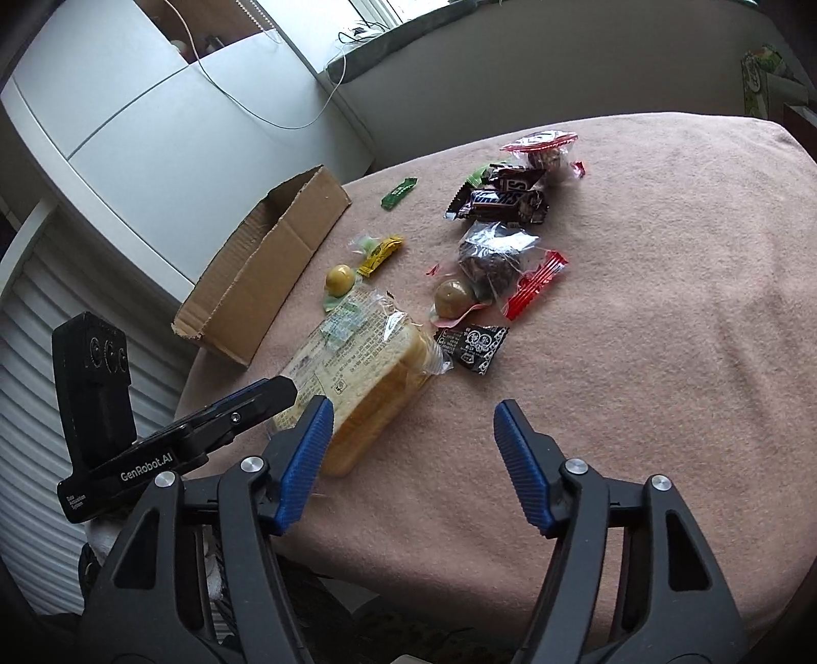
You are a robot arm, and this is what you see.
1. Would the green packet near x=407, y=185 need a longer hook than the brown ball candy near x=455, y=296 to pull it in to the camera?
yes
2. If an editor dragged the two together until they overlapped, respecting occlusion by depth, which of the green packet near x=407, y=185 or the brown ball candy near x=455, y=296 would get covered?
the green packet
